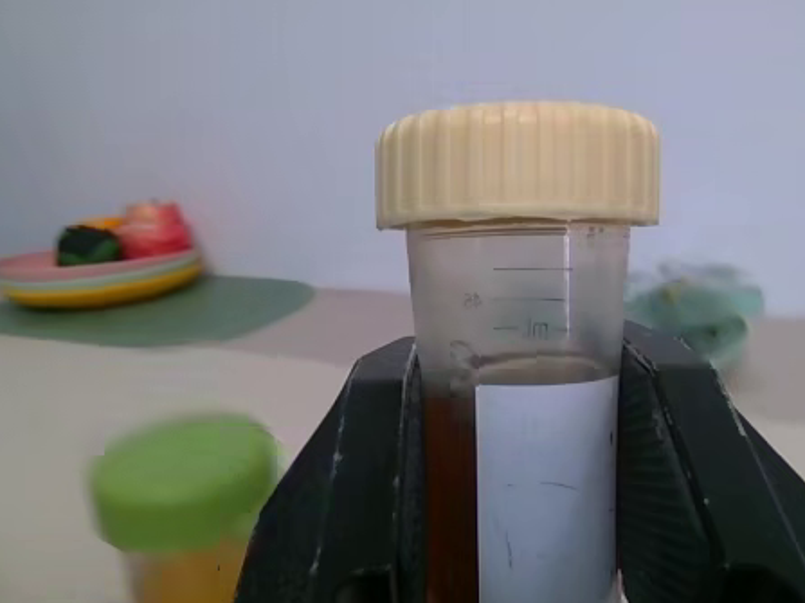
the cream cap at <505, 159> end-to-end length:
0.032 meters
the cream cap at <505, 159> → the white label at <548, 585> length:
0.046 meters
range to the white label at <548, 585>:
0.078 meters
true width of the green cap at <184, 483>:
0.033 meters
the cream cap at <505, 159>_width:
0.012 meters
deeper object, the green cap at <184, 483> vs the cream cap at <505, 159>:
the green cap
